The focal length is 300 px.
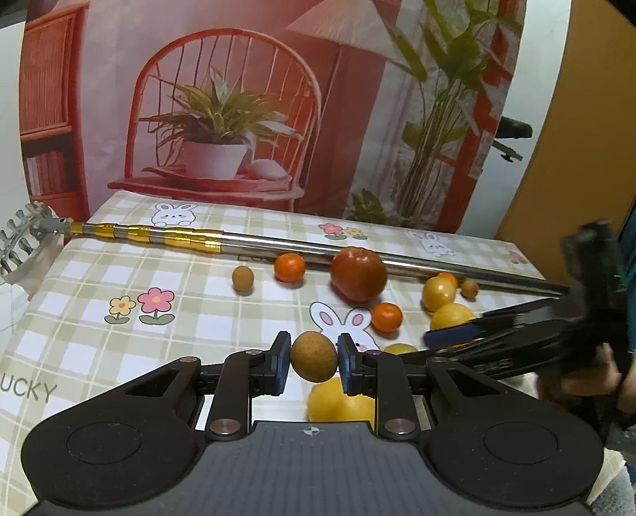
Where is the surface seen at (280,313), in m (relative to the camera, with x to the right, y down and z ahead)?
(-0.034, 0.048, 0.309)

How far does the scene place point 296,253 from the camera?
1.219 feet

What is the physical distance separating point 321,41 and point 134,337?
587 mm

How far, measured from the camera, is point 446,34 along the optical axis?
46.6 cm

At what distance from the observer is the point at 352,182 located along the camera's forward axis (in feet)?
2.24

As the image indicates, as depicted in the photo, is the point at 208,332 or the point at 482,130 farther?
the point at 482,130

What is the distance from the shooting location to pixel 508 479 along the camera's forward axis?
0.04 metres

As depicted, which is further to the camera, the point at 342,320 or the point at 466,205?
the point at 466,205

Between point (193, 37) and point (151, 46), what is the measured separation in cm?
8.6

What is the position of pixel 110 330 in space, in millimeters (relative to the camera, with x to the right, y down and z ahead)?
(-195, 61, 235)

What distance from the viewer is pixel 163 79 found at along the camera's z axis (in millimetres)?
438

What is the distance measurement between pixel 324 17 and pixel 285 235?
17.60 inches

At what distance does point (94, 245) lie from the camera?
1.053 ft

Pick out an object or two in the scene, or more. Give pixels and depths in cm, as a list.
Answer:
- small brown round fruit (313, 356): 13.6 cm
- red apple (358, 278): 32.5 cm
- checked tablecloth (119, 357): 21.7 cm

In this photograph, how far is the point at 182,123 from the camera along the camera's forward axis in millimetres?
509

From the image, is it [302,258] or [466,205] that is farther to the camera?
[466,205]

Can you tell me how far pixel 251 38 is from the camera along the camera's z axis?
16.92 inches
